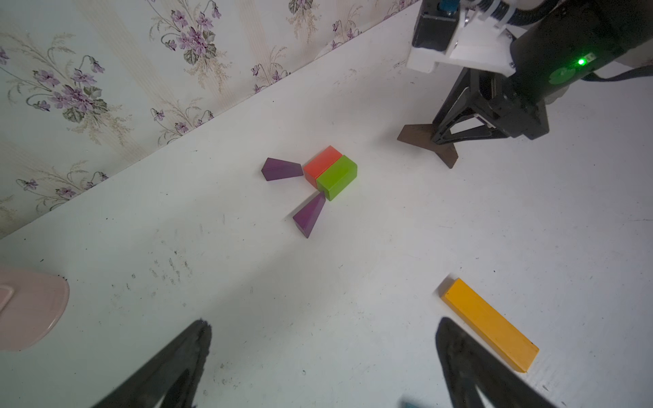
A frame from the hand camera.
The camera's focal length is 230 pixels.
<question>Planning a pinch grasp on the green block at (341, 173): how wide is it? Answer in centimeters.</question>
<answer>3.7</answer>
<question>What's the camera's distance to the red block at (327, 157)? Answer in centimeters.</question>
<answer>35.8</answer>
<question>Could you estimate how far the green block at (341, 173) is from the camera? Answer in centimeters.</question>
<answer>34.1</answer>
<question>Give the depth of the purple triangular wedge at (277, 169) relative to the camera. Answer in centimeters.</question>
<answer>36.2</answer>
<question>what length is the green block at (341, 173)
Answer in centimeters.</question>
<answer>6.3</answer>
